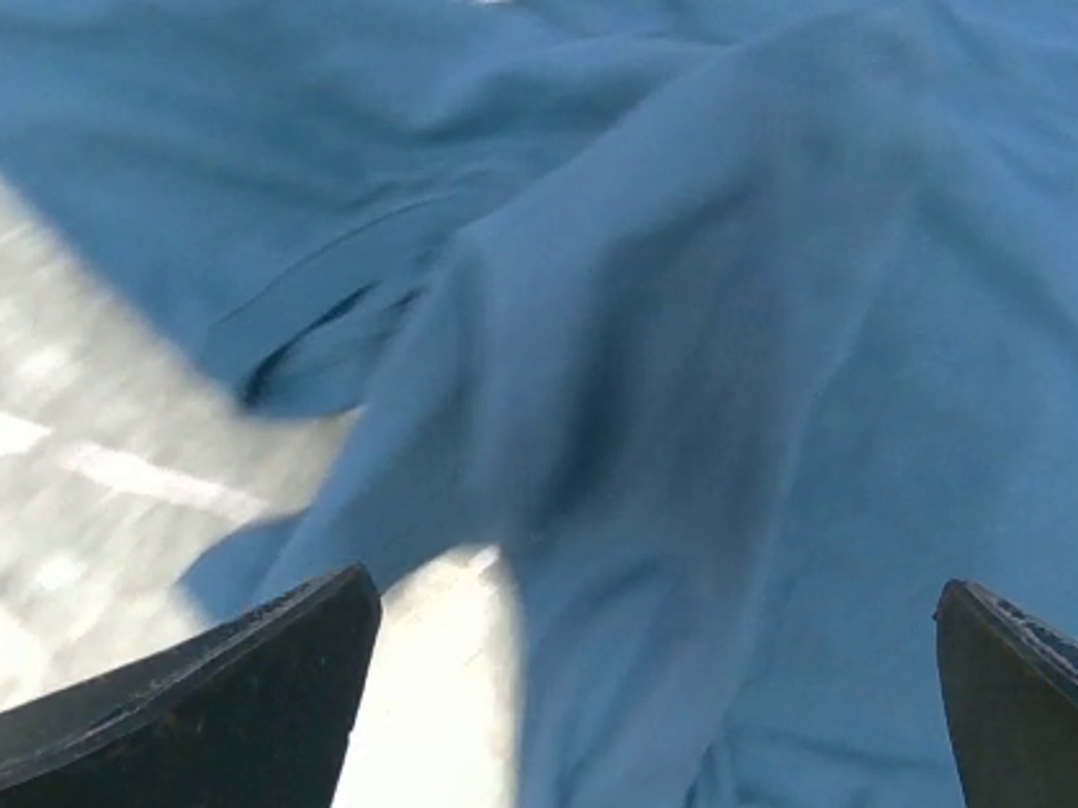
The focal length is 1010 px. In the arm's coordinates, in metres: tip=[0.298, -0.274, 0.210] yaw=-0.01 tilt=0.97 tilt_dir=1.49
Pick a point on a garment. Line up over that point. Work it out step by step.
Garment: pixel (863, 230)
Going straight down, the gripper lands at: (628, 581)
Gap right in the picture ≈ 0.048 m
Gap up in the picture ≈ 0.078 m
Picture right, in the arm's axes = (cos(yaw), sin(yaw)) = (cos(-0.01), sin(-0.01)) = (1.000, -0.010)
Picture up, in the arm's axes = (-sin(yaw), cos(yaw)) = (0.010, 1.000)
Move = gap right · picture right + gap up · picture up = 0.048 · (1.000, -0.010) + 0.078 · (0.010, 1.000) = (0.049, 0.078) m
Goal = tip + move = (0.298, -0.274) + (0.049, 0.078) = (0.347, -0.196) m
Distance to move = √(0.049² + 0.078²) = 0.092 m
Lined up before the move (within 0.02 m)? 0.092 ≥ 0.02, so no
